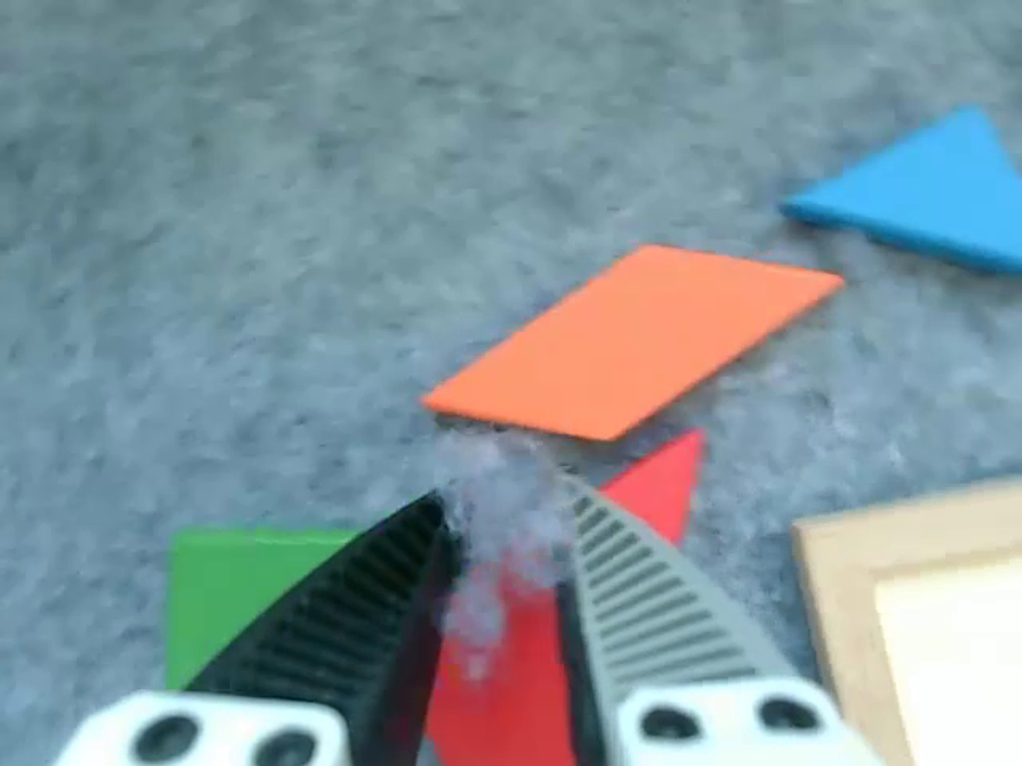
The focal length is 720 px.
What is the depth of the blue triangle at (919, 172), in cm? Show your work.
Actual span: about 2.0 cm
Endpoints: (900, 246), (932, 126)
Span in pixels = sqrt((932 - 900)^2 + (246 - 126)^2) = 124 px
Depth = focal length * actual span / span in pixels = 720 * 2.0 / 124 = 11.6 cm
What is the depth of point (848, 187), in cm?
12.0
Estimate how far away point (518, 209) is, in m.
0.135
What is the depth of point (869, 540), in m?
0.118
